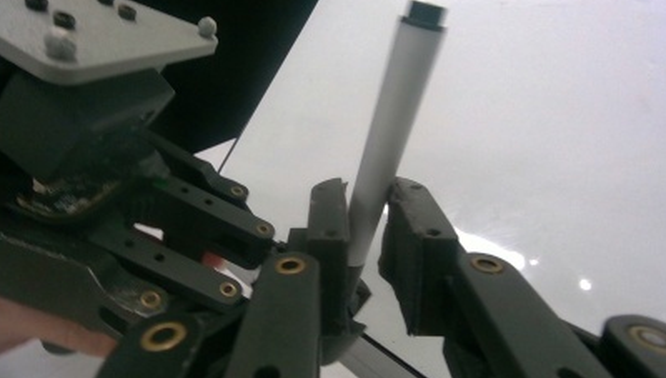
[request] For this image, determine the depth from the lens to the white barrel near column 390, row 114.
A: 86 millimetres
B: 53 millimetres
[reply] A
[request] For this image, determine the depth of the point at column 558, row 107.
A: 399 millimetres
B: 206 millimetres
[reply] B
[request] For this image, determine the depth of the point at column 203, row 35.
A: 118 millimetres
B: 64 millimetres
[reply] A
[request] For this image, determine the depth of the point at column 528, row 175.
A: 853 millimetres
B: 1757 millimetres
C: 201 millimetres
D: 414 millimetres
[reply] C
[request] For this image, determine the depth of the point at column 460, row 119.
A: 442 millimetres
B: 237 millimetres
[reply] B
